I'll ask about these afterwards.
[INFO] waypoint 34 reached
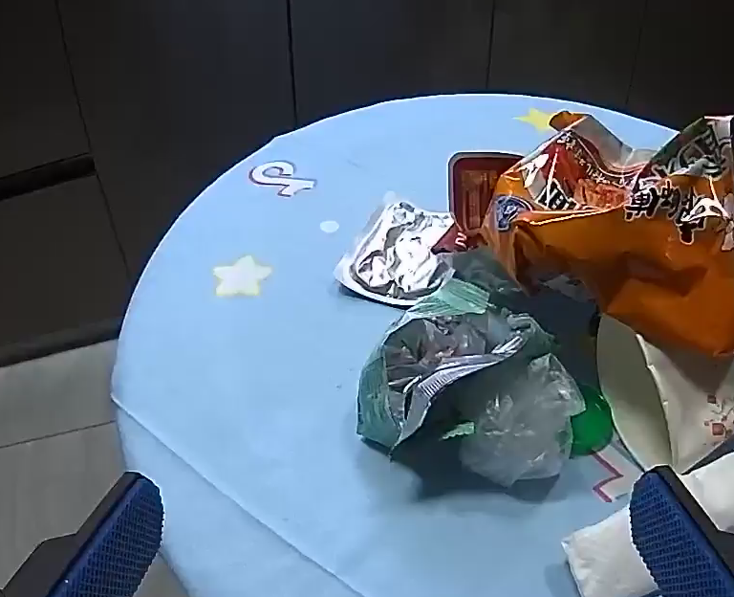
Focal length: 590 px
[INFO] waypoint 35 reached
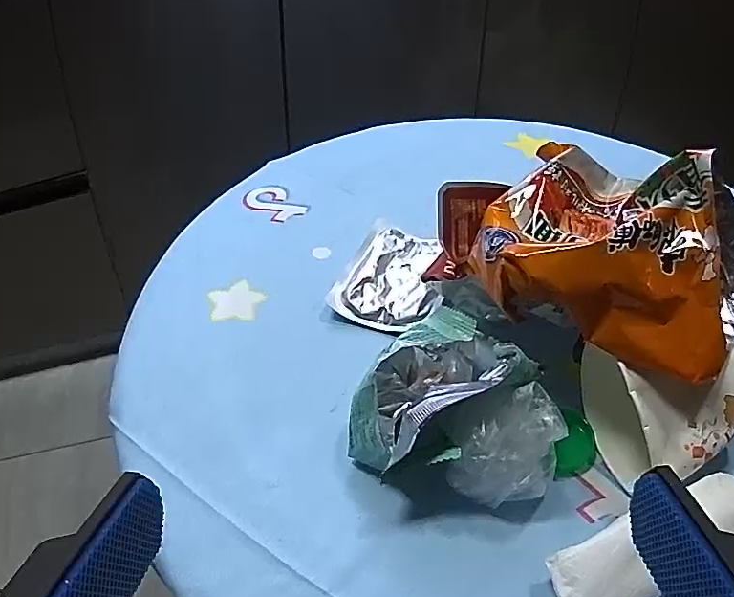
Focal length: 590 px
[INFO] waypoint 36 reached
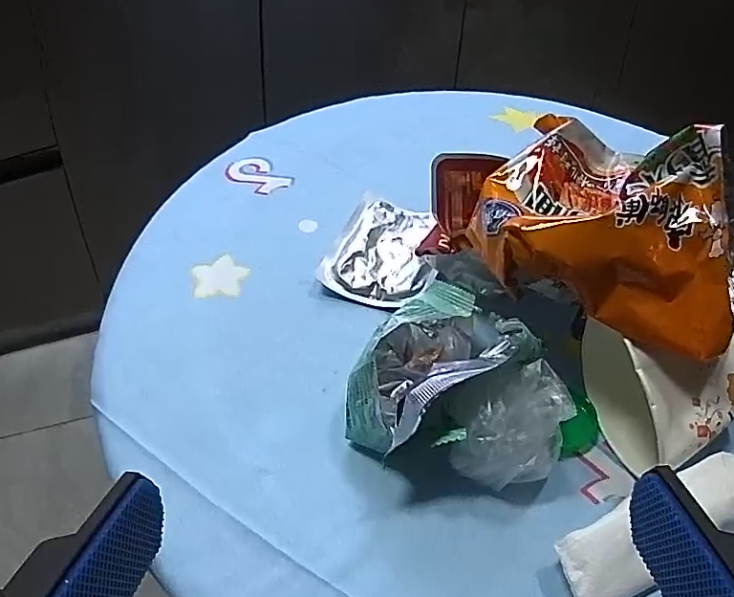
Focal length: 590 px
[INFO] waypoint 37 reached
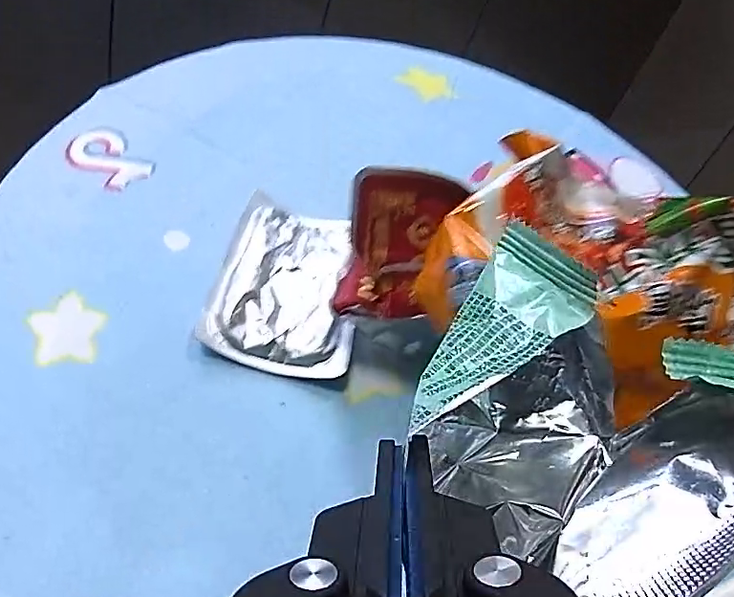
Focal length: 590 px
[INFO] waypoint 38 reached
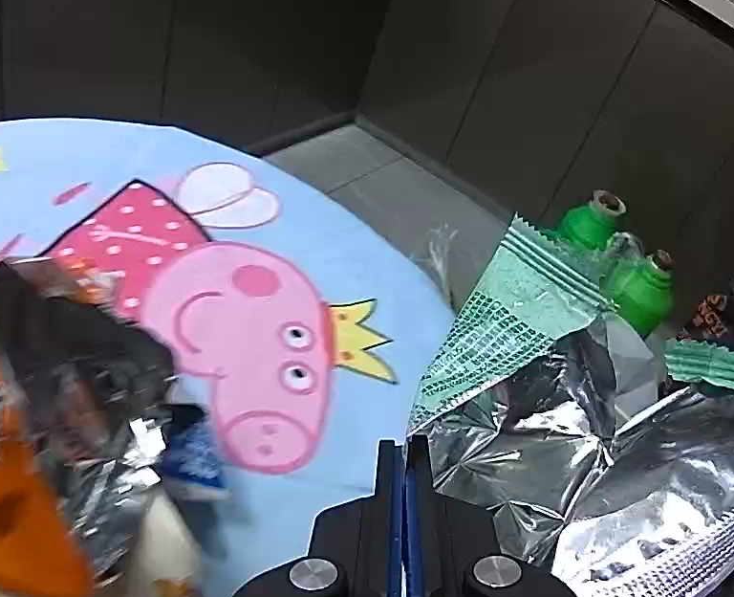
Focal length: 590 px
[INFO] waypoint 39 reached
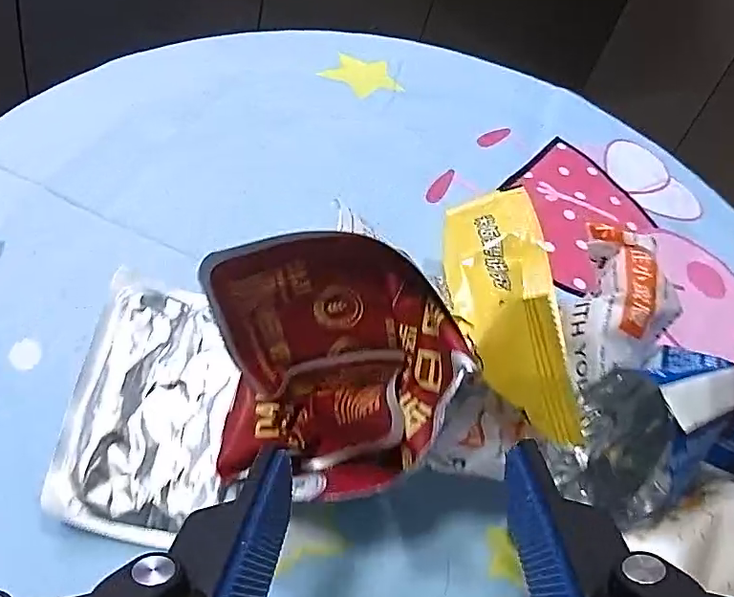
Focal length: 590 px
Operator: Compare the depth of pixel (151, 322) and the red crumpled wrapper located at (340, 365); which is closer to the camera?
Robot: The red crumpled wrapper located at (340, 365).
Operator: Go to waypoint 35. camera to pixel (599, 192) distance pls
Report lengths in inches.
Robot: 12.6 in.
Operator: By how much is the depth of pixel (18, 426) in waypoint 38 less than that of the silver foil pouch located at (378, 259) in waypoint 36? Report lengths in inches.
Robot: 8.1 in.
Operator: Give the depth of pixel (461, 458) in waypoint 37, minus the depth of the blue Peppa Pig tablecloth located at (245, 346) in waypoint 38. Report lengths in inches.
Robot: -7.3 in.
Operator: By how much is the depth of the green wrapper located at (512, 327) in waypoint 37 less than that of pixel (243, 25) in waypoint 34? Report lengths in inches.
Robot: 25.5 in.
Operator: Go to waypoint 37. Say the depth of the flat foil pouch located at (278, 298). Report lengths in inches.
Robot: 10.3 in.
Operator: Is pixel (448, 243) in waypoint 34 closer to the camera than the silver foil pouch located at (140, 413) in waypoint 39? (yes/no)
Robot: No.
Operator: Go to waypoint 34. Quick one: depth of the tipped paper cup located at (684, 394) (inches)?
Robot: 9.3 in.
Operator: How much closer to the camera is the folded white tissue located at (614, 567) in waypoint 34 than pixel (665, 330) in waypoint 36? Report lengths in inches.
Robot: 1.5 in.
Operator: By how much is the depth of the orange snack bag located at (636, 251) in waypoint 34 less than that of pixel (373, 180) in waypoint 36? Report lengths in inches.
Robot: 7.9 in.
